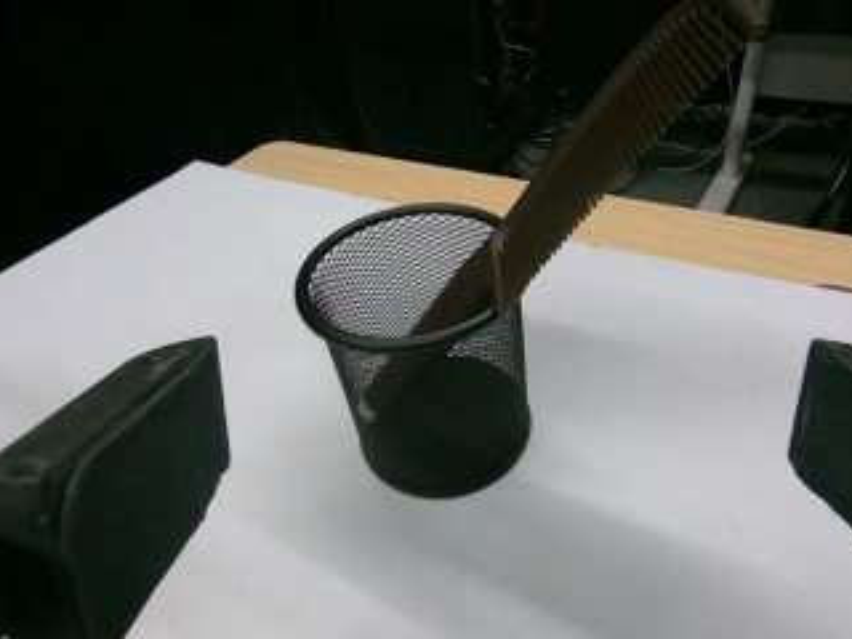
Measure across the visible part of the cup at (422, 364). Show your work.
True size ~ 12.8 cm
Endpoints: (383, 211), (457, 497)
Size in the image = sqrt((457 - 383)**2 + (497 - 211)**2) = 295 px
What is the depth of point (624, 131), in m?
0.161
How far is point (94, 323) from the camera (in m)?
0.379
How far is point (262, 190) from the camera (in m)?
0.495
